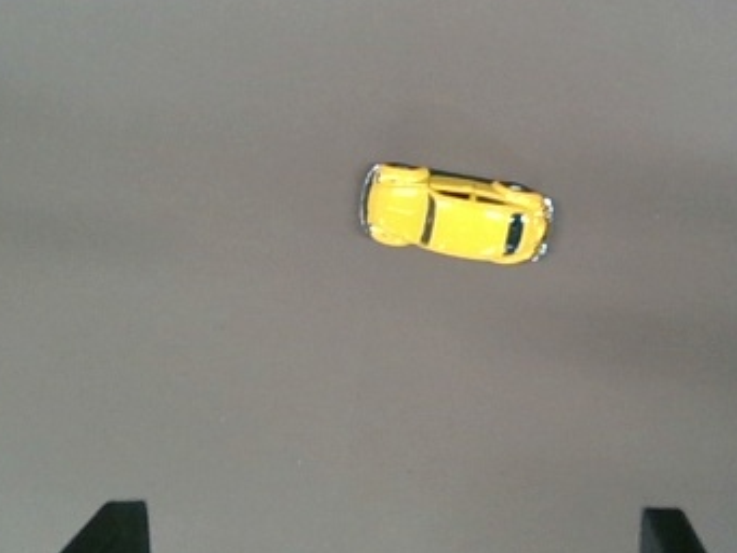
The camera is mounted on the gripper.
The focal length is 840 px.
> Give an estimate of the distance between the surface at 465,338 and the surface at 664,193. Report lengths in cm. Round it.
15cm.
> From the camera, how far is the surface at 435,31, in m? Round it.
0.46m.
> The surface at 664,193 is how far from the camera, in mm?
480mm.
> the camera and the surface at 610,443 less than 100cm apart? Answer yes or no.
Yes.
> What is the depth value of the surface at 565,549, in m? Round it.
0.57m.
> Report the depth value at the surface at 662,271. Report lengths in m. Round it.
0.50m.
